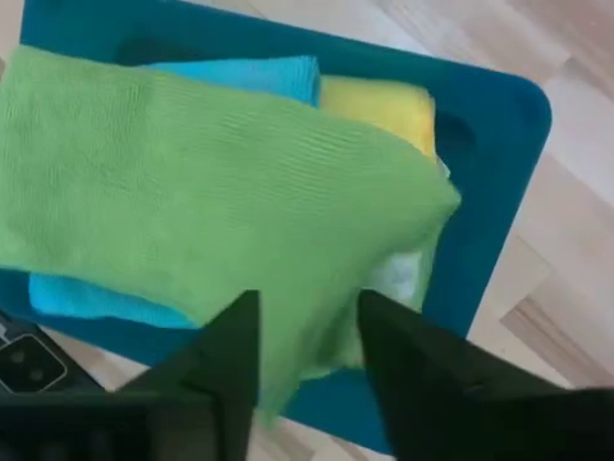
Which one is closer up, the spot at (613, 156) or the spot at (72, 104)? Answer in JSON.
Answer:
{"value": "spot at (72, 104)"}
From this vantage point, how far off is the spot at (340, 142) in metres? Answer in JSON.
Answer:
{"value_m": 0.156}
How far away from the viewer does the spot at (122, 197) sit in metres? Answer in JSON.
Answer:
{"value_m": 0.175}
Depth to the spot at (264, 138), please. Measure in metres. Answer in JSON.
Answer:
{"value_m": 0.163}
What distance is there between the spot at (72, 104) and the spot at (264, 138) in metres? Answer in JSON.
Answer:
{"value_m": 0.083}
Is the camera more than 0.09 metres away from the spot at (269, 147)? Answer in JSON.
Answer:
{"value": true}
